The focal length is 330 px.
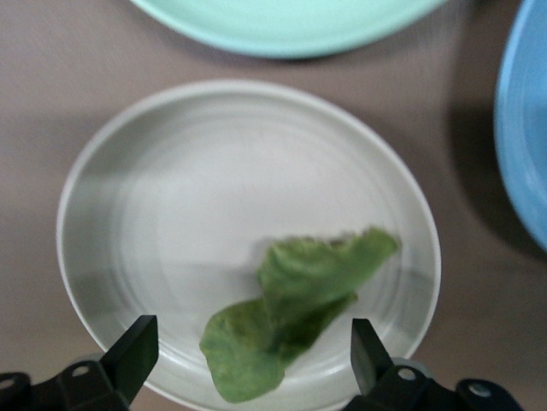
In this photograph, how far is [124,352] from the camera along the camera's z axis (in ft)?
0.393

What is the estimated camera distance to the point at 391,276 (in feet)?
0.578

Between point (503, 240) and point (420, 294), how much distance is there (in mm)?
54

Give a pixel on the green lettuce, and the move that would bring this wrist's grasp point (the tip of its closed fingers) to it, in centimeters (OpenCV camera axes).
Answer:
[295, 309], offset (2.0, -1.1, 0.6)

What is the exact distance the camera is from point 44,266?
0.209m

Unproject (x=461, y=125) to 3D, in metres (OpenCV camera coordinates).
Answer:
(0.087, -0.039, 0.154)

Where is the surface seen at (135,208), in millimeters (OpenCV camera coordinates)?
(-77, 0, 180)

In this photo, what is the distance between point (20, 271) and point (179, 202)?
12.7 centimetres

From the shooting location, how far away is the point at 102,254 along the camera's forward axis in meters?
0.186

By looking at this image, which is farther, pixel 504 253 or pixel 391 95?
pixel 504 253

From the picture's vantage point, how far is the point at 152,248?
190mm

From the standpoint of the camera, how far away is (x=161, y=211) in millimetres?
181

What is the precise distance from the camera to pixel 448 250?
0.579 feet

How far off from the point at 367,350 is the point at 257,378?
0.258 ft

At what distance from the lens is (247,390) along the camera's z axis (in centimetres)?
17.9

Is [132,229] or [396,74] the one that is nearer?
[396,74]

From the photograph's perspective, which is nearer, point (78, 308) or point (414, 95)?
point (414, 95)

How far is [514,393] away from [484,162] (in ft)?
0.501
